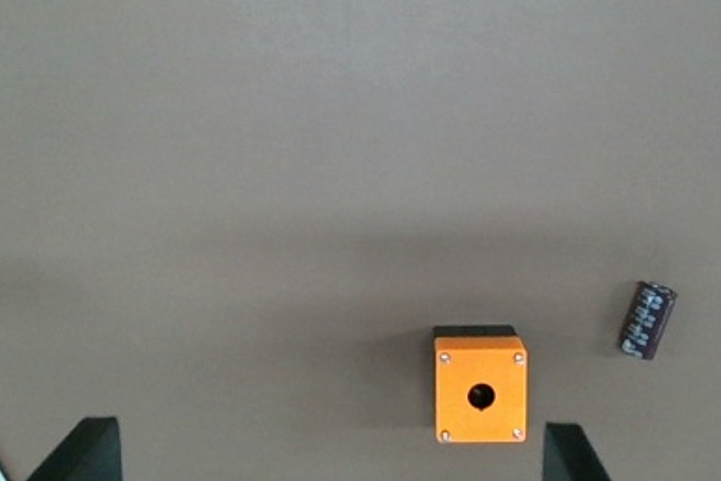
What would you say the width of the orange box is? Around 7.2 cm, I'd say.
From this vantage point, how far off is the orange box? Maybe 58.0 cm.
